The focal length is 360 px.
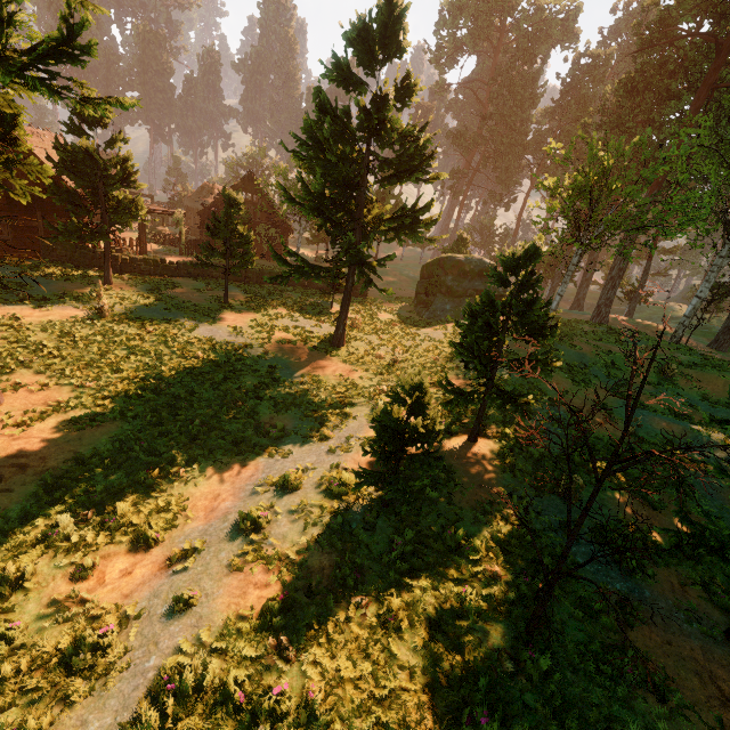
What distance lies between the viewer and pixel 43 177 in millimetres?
11180

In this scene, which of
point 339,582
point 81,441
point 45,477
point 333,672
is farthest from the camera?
point 81,441

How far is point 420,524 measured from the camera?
8461 mm

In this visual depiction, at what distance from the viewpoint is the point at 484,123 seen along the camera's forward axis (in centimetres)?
5169

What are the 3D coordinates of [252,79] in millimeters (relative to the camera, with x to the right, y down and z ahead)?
(-24125, -61353, 78375)

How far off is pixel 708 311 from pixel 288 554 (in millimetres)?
51393

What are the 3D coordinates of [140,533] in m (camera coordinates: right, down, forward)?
(-4.96, 3.72, 8.08)

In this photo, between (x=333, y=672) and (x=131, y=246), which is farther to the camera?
(x=131, y=246)

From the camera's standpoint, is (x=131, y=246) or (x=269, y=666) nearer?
(x=269, y=666)

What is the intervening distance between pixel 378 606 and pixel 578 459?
8.04 meters

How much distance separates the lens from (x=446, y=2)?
53.1 meters

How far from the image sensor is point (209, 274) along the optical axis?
25906mm

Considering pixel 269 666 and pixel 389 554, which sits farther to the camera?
pixel 389 554

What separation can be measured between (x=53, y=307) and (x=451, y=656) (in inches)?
778

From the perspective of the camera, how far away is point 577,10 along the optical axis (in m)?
46.7

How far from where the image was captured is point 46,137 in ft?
121

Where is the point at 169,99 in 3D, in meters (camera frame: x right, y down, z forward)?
(-40.70, -55.17, 75.94)

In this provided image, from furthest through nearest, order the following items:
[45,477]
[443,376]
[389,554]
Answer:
1. [443,376]
2. [45,477]
3. [389,554]

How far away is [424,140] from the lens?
1510 cm

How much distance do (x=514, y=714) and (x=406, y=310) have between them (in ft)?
84.2

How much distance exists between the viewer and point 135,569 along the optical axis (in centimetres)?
738

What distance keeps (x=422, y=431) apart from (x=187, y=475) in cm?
689

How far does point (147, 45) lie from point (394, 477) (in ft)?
331
